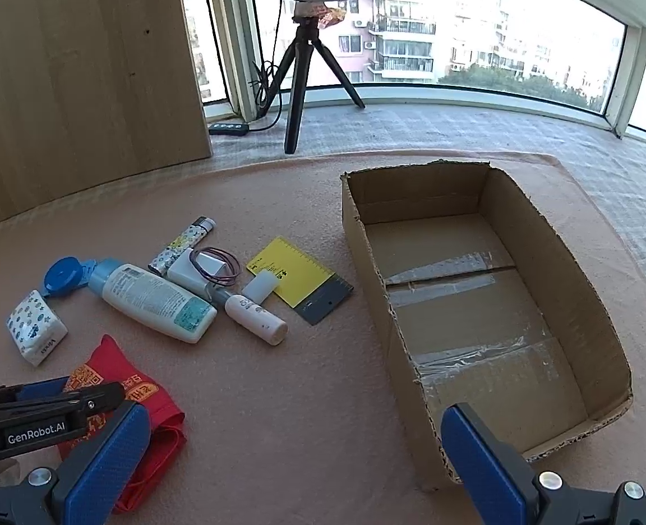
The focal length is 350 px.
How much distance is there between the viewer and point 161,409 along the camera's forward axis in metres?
0.201

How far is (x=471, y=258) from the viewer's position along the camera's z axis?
31.0 centimetres

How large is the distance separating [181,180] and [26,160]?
0.294m

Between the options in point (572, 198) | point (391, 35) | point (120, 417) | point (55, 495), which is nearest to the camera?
point (55, 495)

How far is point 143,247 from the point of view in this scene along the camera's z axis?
1.131ft

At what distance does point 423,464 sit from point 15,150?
663 millimetres

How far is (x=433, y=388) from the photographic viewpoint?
231 millimetres

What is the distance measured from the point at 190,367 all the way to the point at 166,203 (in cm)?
23.2

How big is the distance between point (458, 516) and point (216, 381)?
0.662 feet

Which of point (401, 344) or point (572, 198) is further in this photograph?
point (572, 198)

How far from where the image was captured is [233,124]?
0.512 metres

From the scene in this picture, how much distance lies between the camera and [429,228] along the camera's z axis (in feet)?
1.108

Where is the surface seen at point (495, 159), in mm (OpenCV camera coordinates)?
(253, -156, 447)

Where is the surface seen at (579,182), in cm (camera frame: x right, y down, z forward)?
(40.5, -13.9, 42.7)

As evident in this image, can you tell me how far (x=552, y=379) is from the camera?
0.735 ft

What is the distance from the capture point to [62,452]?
170 millimetres

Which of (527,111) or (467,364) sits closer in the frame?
(467,364)

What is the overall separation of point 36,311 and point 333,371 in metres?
0.297

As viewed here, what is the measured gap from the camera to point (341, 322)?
0.274 metres

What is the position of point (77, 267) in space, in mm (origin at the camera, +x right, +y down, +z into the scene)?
(-264, -3, 308)

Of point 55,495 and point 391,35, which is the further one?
point 391,35

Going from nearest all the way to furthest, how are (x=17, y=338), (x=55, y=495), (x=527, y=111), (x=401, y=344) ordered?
(x=55, y=495)
(x=401, y=344)
(x=17, y=338)
(x=527, y=111)

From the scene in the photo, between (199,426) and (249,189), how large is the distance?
0.894ft
